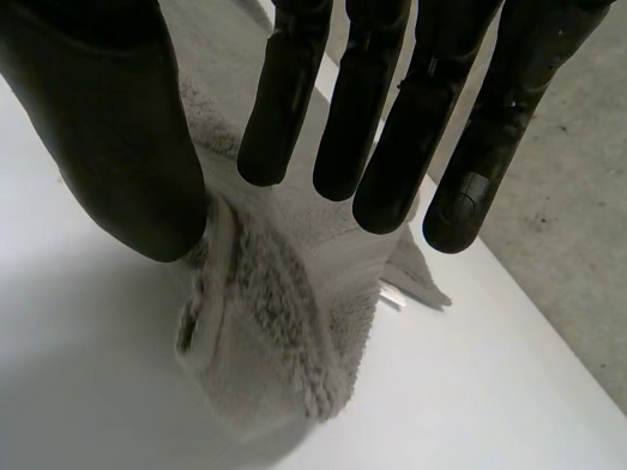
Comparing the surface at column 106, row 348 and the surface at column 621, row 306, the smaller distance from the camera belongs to the surface at column 106, row 348.
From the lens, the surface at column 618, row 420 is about 540mm away.
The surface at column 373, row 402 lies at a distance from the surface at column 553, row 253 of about 473mm.
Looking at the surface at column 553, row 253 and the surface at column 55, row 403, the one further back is the surface at column 553, row 253.
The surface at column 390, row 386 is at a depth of 254mm.
